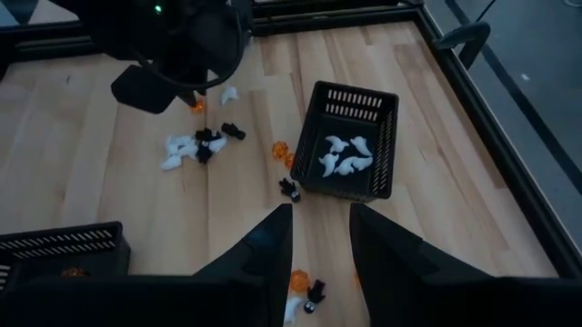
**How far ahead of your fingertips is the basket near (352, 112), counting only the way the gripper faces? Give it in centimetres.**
33.3

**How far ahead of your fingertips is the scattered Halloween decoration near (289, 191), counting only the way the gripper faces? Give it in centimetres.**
24.3

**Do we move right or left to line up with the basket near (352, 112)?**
right

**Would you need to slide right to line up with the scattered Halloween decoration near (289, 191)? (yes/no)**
no

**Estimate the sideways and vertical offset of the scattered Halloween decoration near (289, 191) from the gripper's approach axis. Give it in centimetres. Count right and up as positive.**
(-1.4, -10.7)

